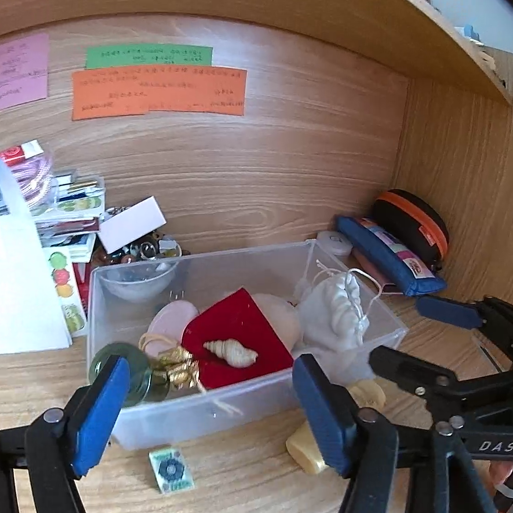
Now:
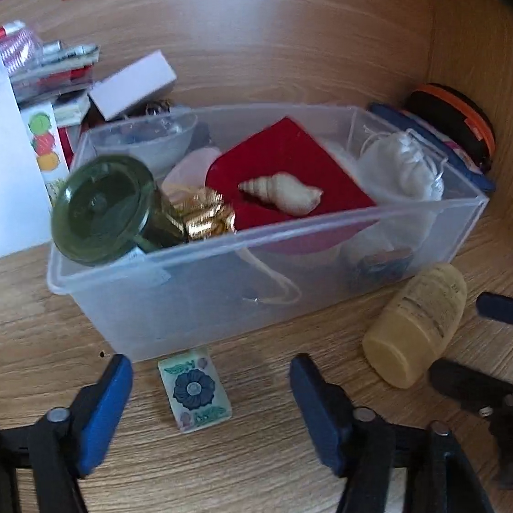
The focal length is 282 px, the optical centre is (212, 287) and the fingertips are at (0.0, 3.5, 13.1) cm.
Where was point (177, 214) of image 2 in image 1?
[162, 363]
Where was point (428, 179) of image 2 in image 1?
[353, 322]
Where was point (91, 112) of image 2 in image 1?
[97, 245]
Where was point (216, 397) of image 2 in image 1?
[185, 475]
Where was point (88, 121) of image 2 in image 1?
[95, 251]
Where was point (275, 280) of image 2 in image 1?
[226, 410]
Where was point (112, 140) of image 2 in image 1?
[114, 275]
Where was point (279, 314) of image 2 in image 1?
[231, 423]
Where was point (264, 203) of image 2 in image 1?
[219, 358]
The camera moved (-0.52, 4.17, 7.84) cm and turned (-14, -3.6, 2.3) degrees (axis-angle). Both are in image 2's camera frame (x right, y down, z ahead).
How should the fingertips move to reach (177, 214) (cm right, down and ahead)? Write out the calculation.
In image 1: (162, 363)
Lens distortion: too large to triangulate
Estimated depth ≈ 12.1 cm
Right of the camera = (x - centre x) * depth / focal length = (177 - 212) * 12.1 / 282 = -1.5 cm
Down from the camera = (y - centre y) * depth / focal length = (214 - 287) * 12.1 / 282 = -3.1 cm
Offset = (right, down, depth) - fingertips = (-1.5, -3.1, 12.1) - (0.0, 3.5, 13.1) = (-1.5, -6.6, -1.0) cm
Is that point where the fingertips would close? no
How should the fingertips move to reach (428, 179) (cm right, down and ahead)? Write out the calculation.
In image 1: (353, 322)
Lens distortion: too large to triangulate
Estimated depth ≈ 13.1 cm
Right of the camera ≈ 13.9 cm
Down from the camera ≈ -6.9 cm
Offset = (right, down, depth) - fingertips = (13.9, -6.9, 13.1) - (0.0, 3.5, 13.1) = (13.9, -10.4, 0.0) cm
Is that point where the fingertips would close? no
